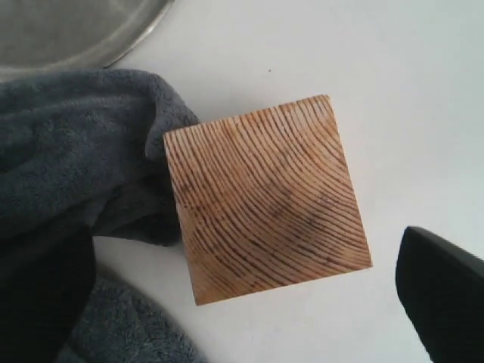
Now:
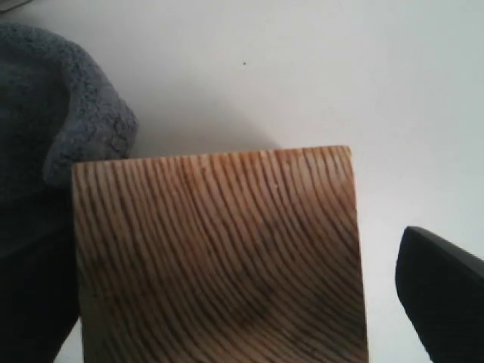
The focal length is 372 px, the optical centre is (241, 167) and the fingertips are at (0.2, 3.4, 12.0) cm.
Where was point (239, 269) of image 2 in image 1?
[268, 182]
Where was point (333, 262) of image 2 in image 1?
[328, 170]
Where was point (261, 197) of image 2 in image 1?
[275, 135]
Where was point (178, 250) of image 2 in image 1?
[229, 174]
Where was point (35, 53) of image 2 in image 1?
[133, 84]
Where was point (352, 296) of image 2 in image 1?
[344, 189]
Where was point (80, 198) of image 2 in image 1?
[170, 152]
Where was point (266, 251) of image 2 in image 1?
[283, 168]
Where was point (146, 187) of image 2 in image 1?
[205, 140]
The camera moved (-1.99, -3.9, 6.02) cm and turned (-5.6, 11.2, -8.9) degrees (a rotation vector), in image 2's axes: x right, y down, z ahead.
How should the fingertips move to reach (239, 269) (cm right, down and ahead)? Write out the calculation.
Same point in image 1: (268, 182)
Lens distortion: small
Without the rotation = (268, 182) rotated by (5.6, -11.2, 8.9) degrees = (195, 144)
Parallax in y = 144 - 269 = -125 px
Pixels from centre = 144 - 167 = -23 px
Depth = (focal length * move down - pixels from centre * move ahead) / parallax = (372 * (-3.9) - (-23) * 6.02) / (-125) = (-1450.8 - (-138.46)) / (-125) = -1312.34 / (-125) = 10.5 cm
Right of the camera = (x - centre x) * depth / focal length = (239 - 241) * 10.5 / 372 = -0.1 cm
Down from the camera = (y - centre y) * depth / focal length = (269 - 167) * 10.5 / 372 = 2.9 cm
From the fingertips = (right, down, depth) - fingertips = (-0.1, 2.9, 10.5) - (0.2, 3.4, 12.0) = (-0.3, -0.5, -1.5) cm
Would closing now pinch that exact spot? yes
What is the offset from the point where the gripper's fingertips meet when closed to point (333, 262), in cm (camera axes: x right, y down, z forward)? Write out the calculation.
Same point in image 1: (328, 170)
Lens distortion: small
Without the rotation = (328, 170) rotated by (5.6, -11.2, 8.9) degrees = (255, 142)
Parallax in y = 142 - 262 = -120 px
Pixels from centre = 142 - 167 = -25 px
Depth = (focal length * move down - pixels from centre * move ahead) / parallax = (372 * (-3.9) - (-25) * 6.02) / (-120) = (-1450.8 - (-150.5)) / (-120) = -1300.3 / (-120) = 10.8 cm
Right of the camera = (x - centre x) * depth / focal length = (333 - 241) * 10.8 / 372 = 2.7 cm
Down from the camera = (y - centre y) * depth / focal length = (262 - 167) * 10.8 / 372 = 2.8 cm
From the fingertips = (right, down, depth) - fingertips = (2.7, 2.8, 10.8) - (0.2, 3.4, 12.0) = (2.5, -0.6, -1.2) cm
Would closing now pinch that exact spot? maybe
